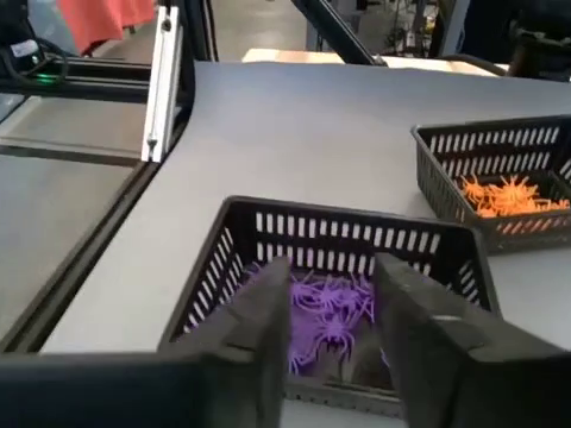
| sensor-to-spot at x=476, y=162 distance | 13 in |
| camera depth of the spot at x=288, y=228 | 10 in |
| front-most of the spot at x=381, y=181, the spot at x=477, y=86 | the spot at x=381, y=181 |
| the spot at x=86, y=281 distance from lens | 11 in |
| depth reading for the spot at x=4, y=263 | 52 in |
